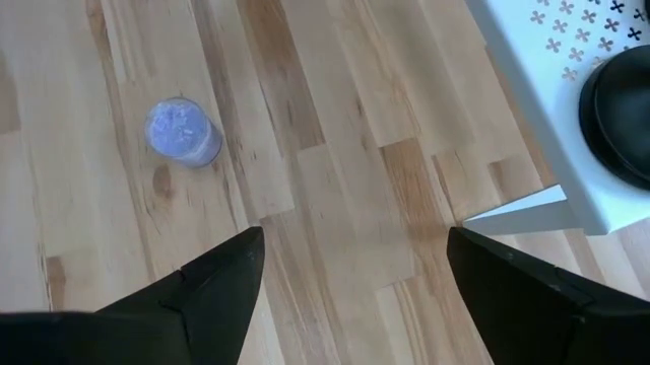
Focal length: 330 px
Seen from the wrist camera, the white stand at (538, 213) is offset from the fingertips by 104 mm to the right.
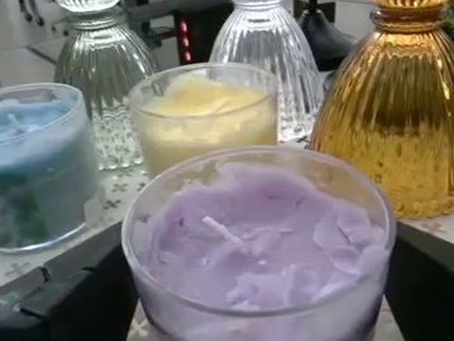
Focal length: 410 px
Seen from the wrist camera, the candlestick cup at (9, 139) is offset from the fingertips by 77 mm to the left.
